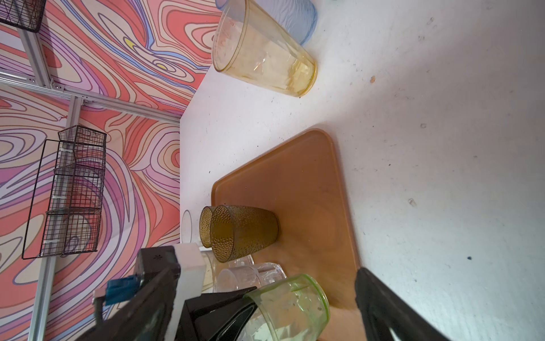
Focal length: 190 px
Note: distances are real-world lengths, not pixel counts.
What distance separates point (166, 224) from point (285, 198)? 686 mm
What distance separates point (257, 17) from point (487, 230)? 272 mm
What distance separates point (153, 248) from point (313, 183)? 207 mm
